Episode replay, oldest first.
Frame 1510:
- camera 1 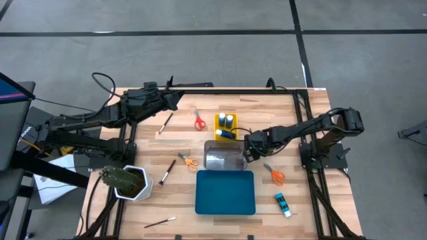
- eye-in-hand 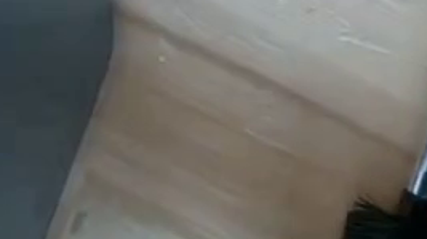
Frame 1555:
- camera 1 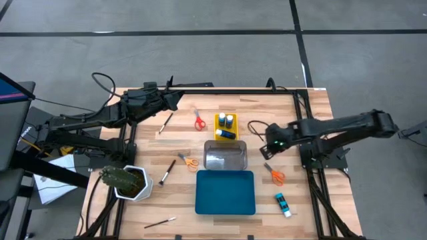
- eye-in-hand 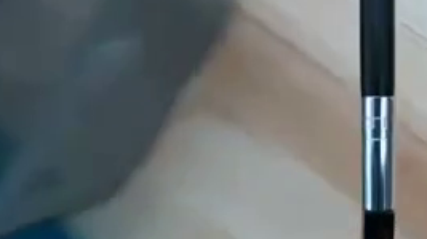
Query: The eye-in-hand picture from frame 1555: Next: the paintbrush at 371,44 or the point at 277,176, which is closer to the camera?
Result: paintbrush at 371,44
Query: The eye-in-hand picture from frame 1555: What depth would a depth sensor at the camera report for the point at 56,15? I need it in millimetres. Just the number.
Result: 254
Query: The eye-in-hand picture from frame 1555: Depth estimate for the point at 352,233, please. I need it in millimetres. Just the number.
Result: 196
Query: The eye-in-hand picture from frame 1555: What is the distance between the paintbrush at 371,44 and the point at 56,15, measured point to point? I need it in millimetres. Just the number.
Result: 191
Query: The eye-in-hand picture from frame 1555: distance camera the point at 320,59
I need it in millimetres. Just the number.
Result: 204
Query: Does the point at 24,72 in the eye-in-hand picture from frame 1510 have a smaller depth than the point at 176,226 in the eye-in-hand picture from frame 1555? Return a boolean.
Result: true
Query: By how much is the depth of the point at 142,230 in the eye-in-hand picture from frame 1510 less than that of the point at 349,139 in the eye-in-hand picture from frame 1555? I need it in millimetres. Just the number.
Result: 79
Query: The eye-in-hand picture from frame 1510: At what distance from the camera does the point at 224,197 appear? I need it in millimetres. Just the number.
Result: 112
